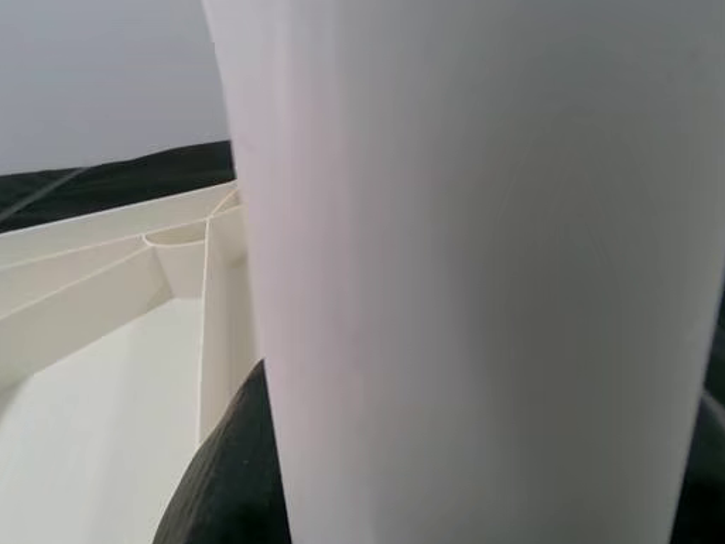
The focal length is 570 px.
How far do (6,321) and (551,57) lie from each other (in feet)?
1.057

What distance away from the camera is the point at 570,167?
43 millimetres

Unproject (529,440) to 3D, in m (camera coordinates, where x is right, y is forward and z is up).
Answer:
(0.015, 0.052, -0.016)

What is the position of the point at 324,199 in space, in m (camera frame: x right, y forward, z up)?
(-0.003, 0.047, 0.006)

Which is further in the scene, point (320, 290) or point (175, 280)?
point (175, 280)

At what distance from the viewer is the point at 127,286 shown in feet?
1.083

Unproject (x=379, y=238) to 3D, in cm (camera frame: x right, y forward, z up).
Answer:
(0.1, 4.6, 0.3)

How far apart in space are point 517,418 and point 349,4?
3.7cm

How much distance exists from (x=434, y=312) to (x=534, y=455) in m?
0.018

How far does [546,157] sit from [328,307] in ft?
0.072

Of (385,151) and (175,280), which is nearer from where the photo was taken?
(385,151)

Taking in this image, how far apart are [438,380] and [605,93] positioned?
0.027 metres

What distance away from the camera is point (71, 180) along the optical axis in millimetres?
579

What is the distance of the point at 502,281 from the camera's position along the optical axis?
4.6 cm

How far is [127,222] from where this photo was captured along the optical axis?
0.351m

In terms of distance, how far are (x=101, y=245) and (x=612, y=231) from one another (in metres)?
0.335

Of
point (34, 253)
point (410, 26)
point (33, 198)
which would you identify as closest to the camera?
point (410, 26)

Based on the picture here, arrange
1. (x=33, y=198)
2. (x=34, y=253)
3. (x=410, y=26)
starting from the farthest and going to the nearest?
(x=33, y=198)
(x=34, y=253)
(x=410, y=26)

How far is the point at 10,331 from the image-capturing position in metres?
0.297

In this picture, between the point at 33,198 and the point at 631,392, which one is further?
the point at 33,198

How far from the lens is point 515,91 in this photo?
4.1 cm

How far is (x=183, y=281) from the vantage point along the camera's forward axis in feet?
1.135

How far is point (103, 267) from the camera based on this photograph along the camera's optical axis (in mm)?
322
